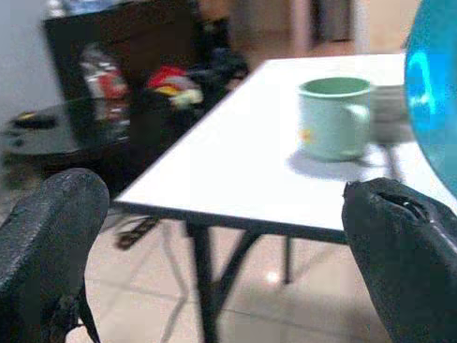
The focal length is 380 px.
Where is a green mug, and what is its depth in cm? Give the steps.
Position in the image: (335, 115)
Edge pixels: (300, 119), (369, 119)
Apparent size = 369 - 300 = 69 px
True size ≈ 7.4 cm
Depth = focal length × true size / apparent size = 380 × 7.4 / 69 = 40.8 cm
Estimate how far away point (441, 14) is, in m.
0.219
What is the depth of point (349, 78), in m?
0.429
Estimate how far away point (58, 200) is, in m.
0.074
